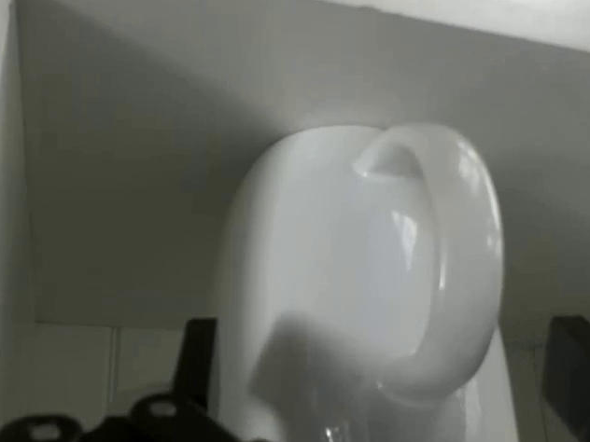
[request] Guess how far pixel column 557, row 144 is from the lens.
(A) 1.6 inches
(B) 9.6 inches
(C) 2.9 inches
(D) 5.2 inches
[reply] B
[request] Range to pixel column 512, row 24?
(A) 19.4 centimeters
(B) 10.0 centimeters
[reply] A
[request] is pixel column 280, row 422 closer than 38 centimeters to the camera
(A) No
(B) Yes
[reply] B
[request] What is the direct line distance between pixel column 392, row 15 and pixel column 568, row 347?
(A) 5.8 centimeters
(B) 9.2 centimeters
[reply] B
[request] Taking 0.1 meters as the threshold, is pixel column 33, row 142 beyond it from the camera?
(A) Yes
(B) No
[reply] A
